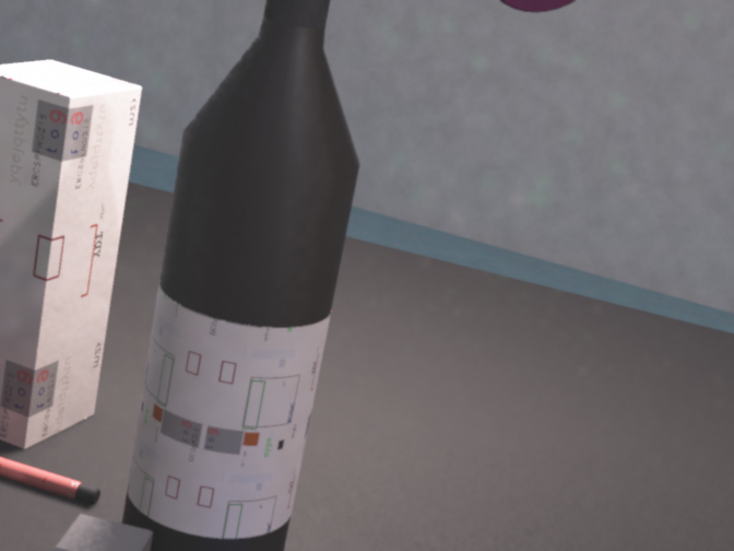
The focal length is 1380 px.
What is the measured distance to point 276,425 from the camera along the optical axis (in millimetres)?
684

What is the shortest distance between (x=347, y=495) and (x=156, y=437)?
0.197 metres

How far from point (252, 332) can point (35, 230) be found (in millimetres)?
197

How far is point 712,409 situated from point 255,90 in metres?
0.622

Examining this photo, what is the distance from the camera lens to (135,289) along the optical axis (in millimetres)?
1135

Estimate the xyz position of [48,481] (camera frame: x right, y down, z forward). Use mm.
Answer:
(-180, 117, 783)

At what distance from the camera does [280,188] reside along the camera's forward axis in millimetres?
639

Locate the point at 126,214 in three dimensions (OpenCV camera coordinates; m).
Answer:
(-0.232, -0.058, 1.327)

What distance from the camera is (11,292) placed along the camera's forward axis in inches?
31.87

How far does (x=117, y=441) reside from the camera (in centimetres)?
86.5

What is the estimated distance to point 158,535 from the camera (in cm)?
69.8

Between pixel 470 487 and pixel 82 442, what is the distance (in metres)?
0.250

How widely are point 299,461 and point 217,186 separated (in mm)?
161

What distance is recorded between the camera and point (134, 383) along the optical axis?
955mm

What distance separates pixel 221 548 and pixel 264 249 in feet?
0.523

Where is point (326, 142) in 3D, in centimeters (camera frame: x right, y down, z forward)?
(-1.9, -6.3, 64.9)

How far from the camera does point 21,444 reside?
83.0 centimetres

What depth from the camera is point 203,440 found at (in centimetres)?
67.7
